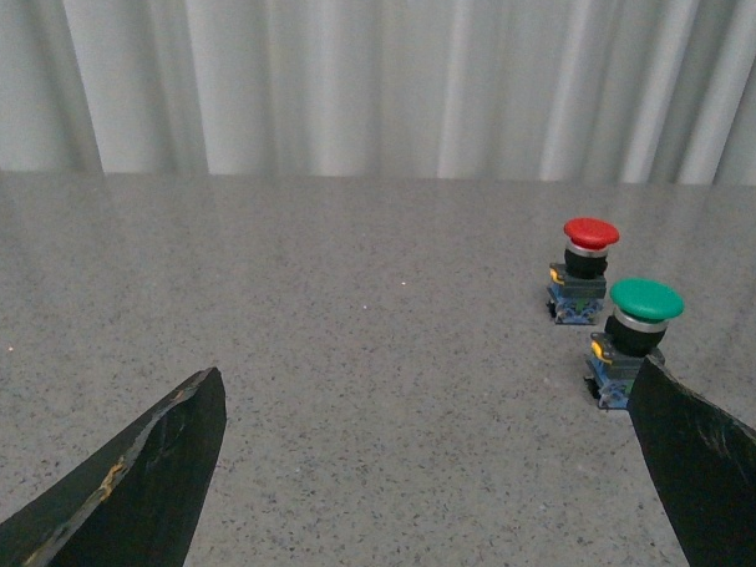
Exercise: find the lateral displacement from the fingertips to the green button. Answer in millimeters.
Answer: Right by 145 mm.
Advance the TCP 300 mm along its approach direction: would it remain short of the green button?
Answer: No.
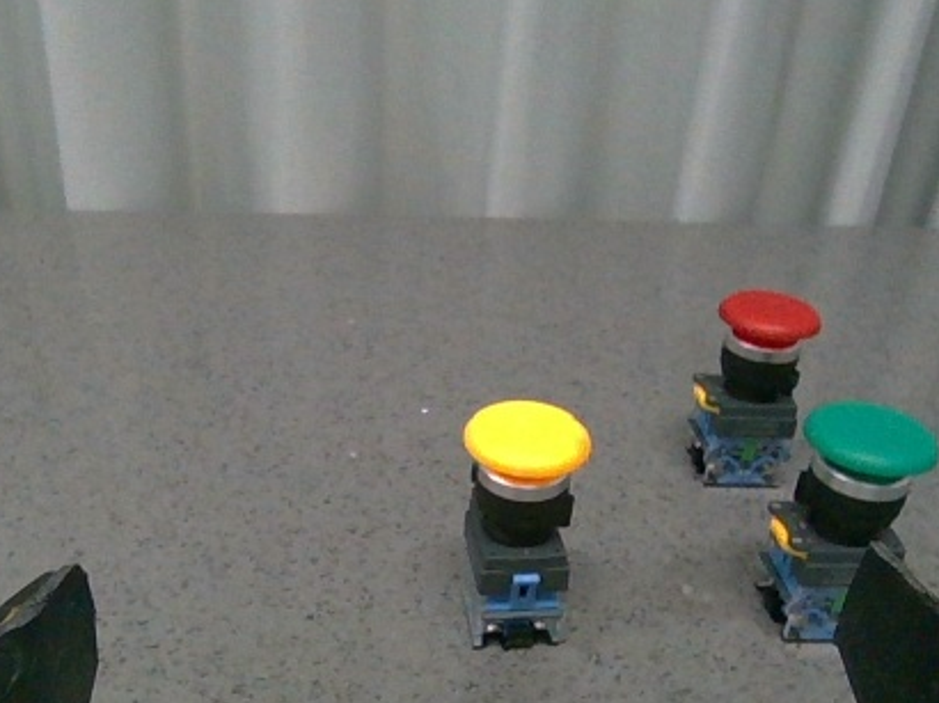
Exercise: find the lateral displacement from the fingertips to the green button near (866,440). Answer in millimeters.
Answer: Right by 144 mm.
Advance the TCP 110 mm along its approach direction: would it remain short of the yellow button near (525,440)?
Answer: Yes.
